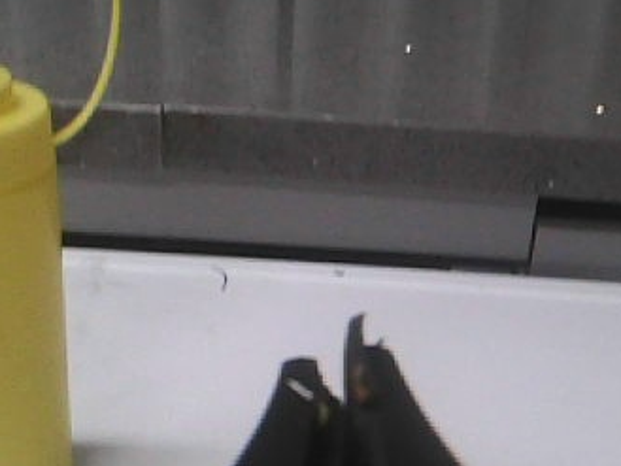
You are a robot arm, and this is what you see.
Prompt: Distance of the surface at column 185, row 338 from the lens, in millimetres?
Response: 501

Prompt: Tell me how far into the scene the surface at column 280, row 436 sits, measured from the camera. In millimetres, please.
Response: 92

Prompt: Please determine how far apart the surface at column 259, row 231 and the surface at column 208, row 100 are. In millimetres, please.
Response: 88

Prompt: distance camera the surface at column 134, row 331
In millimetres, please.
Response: 506

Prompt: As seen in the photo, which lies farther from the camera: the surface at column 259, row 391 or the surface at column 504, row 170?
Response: surface at column 504, row 170

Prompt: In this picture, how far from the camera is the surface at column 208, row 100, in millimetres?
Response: 552

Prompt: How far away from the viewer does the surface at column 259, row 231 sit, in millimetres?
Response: 582

